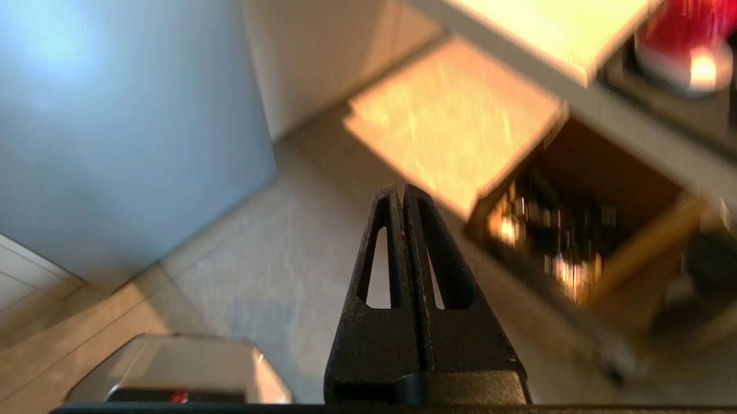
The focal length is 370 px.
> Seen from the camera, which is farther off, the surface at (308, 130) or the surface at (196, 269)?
the surface at (308, 130)
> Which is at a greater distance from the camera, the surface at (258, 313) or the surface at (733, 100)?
the surface at (258, 313)
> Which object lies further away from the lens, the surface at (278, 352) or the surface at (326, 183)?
the surface at (326, 183)
